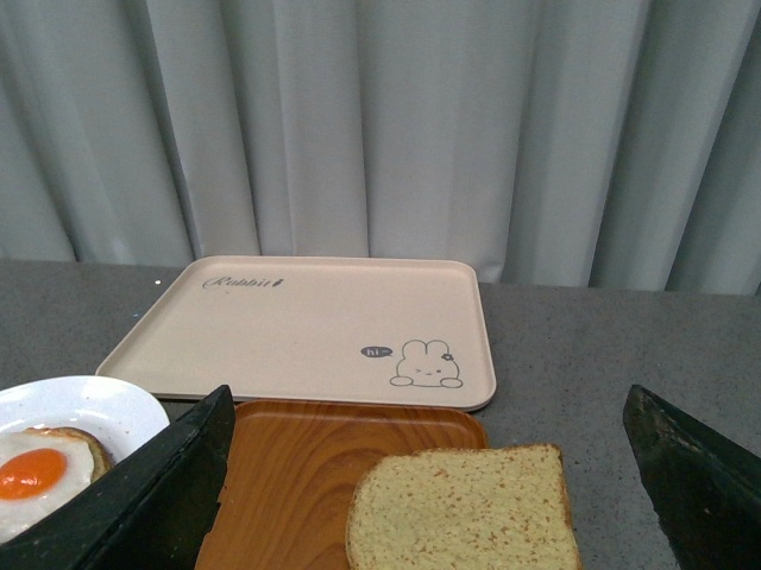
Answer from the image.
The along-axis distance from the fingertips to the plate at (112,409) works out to twenty-one centimetres.
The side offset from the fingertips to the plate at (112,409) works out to twenty-three centimetres left.
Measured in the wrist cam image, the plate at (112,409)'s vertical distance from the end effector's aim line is twenty-one centimetres down.
